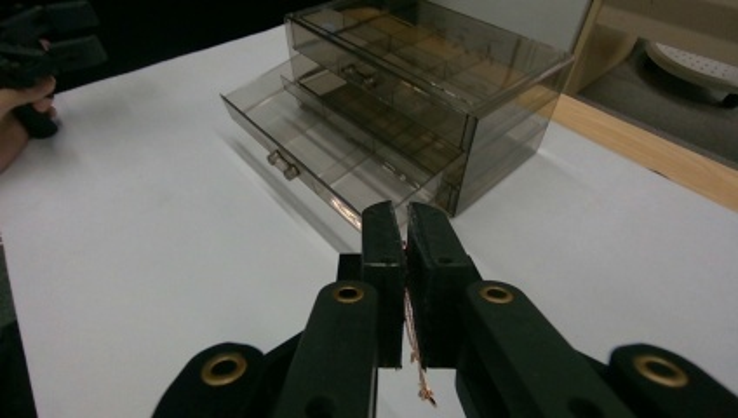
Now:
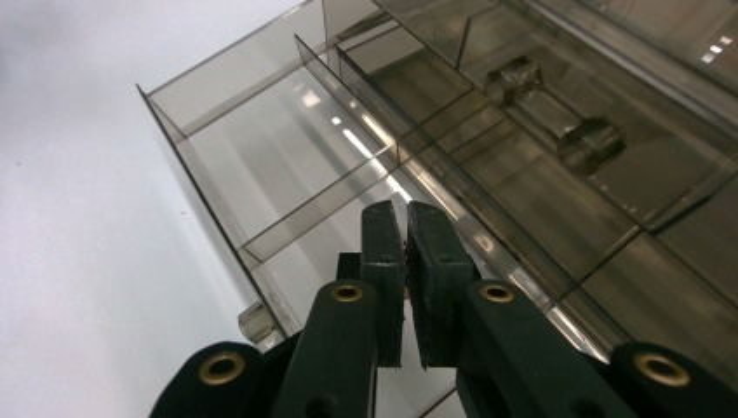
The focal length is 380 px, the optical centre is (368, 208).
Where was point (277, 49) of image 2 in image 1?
[274, 81]
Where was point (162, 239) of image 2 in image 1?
[225, 164]
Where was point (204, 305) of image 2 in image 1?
[247, 183]
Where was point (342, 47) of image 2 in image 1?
[301, 82]
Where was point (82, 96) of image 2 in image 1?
[174, 118]
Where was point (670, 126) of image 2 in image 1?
[381, 71]
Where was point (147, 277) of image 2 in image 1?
[220, 177]
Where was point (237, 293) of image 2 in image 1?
[262, 178]
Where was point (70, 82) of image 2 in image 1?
[167, 113]
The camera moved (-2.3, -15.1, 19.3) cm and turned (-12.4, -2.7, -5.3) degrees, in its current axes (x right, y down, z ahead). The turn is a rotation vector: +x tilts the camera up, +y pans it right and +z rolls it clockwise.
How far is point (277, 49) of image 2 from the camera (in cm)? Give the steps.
In image 1: (274, 81)
Lens distortion: small
Corrected for the turn = (274, 81) rotated by (12.4, 2.7, 5.3) degrees = (301, -26)
Shift in y = -26 - 49 = -75 px
Pixels from centre = -26 - 208 = -234 px
Depth = (focal length * move down - pixels from centre * move ahead) / shift = (380 * (-15.1) - (-234) * 19.3) / (-75) = (-5738 - (-4516.2)) / (-75) = -1221.8 / (-75) = 16.3 cm
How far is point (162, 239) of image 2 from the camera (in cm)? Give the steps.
In image 1: (225, 164)
Lens distortion: small
Corrected for the turn = (225, 164) rotated by (12.4, 2.7, 5.3) degrees = (247, 66)
Shift in y = 66 - 239 = -173 px
Pixels from centre = 66 - 208 = -142 px
Depth = (focal length * move down - pixels from centre * move ahead) / shift = (380 * (-15.1) - (-142) * 19.3) / (-173) = (-5738 - (-2740.6)) / (-173) = -2997.4 / (-173) = 17.3 cm
